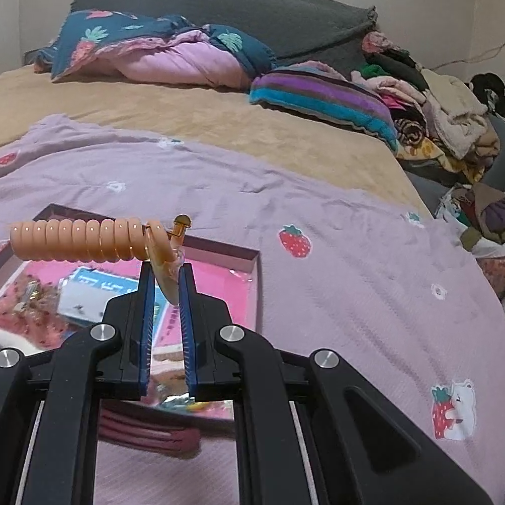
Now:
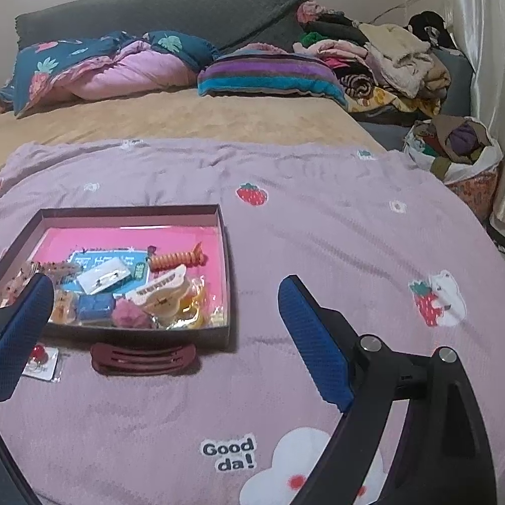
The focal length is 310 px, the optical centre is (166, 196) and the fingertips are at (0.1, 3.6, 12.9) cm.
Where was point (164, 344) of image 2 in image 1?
[165, 422]
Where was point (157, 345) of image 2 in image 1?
[157, 421]
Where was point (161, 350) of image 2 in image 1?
[160, 425]
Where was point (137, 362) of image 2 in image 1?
[129, 433]
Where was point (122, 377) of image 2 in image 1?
[109, 444]
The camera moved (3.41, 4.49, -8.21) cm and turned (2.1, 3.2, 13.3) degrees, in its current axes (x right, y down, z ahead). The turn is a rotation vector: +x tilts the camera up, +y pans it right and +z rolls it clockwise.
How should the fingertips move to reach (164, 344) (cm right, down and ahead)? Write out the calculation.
Same point in image 1: (165, 422)
Lens distortion: too large to triangulate
Depth ≈ 28.6 cm
Right of the camera ≈ -0.2 cm
Down from the camera ≈ 14.9 cm
From the fingertips = (right, down, depth) - fingertips = (-0.2, 14.9, 28.6) - (0.1, 3.6, 12.9) = (-0.3, 11.3, 15.7) cm
Would the fingertips close on that exact spot? no
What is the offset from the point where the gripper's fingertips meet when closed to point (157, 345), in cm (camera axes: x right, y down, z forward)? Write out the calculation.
Same point in image 1: (157, 421)
Lens distortion: too large to triangulate
Depth ≈ 28.8 cm
Right of the camera ≈ -0.9 cm
Down from the camera ≈ 15.2 cm
From the fingertips = (right, down, depth) - fingertips = (-0.9, 15.2, 28.8) - (0.1, 3.6, 12.9) = (-1.0, 11.6, 15.9) cm
Would the fingertips close on that exact spot? no
